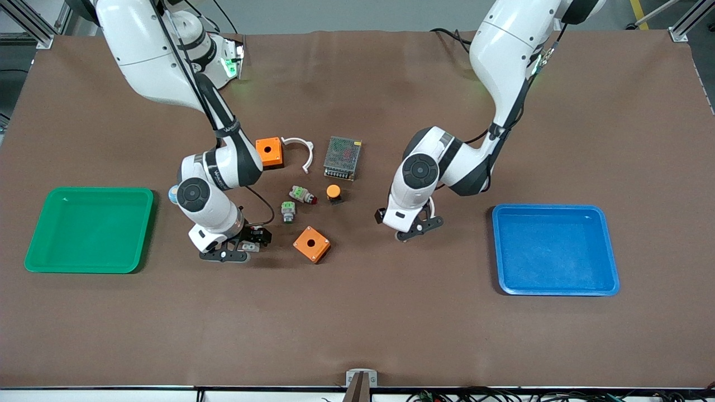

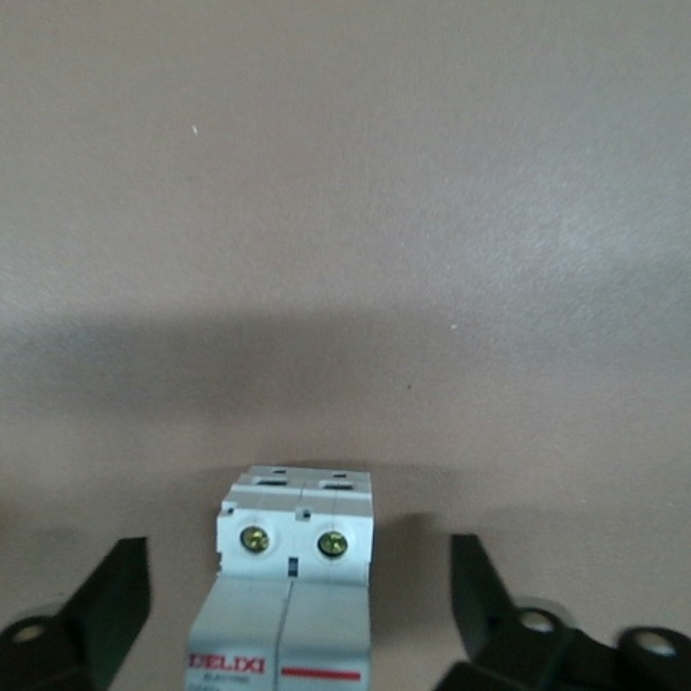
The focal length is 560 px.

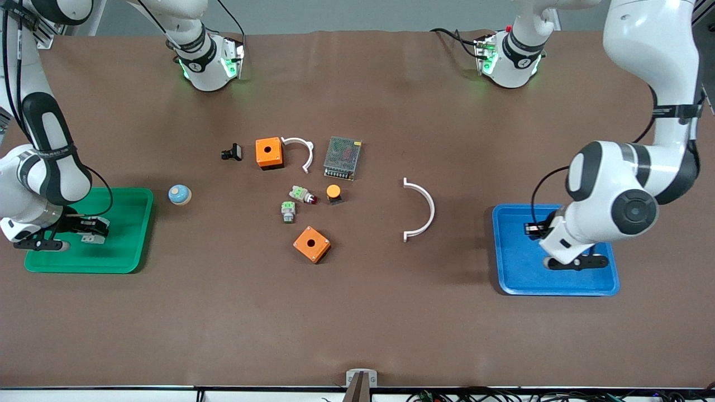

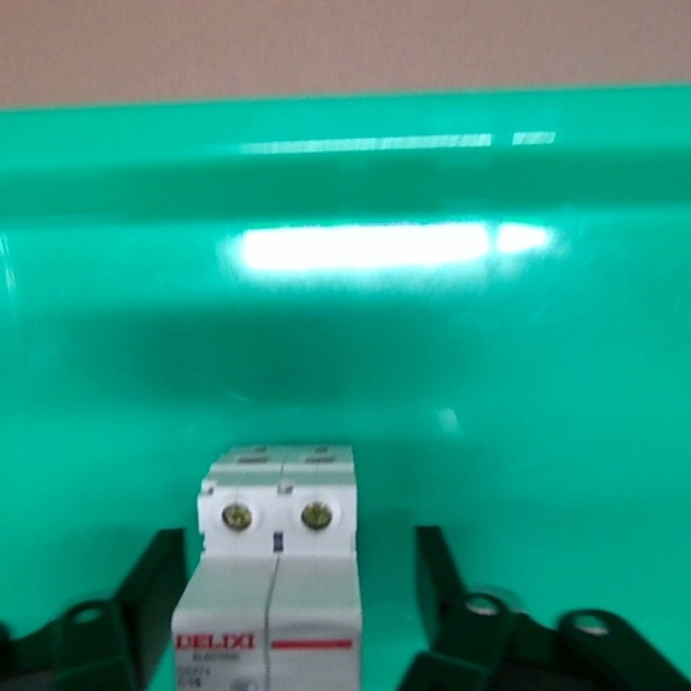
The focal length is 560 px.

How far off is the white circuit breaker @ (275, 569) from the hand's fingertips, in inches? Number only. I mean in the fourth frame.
1.7
